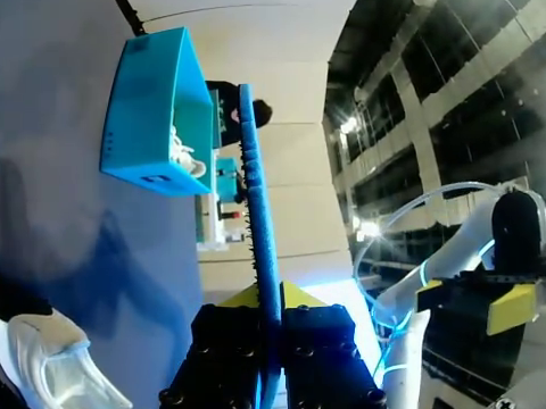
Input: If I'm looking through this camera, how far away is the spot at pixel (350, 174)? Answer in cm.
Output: It's about 578.8 cm away.
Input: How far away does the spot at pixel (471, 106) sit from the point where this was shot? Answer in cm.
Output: I'd say 249.0 cm.
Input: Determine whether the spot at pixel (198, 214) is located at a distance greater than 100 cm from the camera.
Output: yes
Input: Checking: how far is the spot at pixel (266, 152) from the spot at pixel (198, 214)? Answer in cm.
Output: They're about 111.0 cm apart.
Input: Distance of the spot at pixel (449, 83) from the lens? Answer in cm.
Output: The depth is 273.4 cm.
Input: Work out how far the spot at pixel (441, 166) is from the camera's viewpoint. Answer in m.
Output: 3.273 m, roughly.
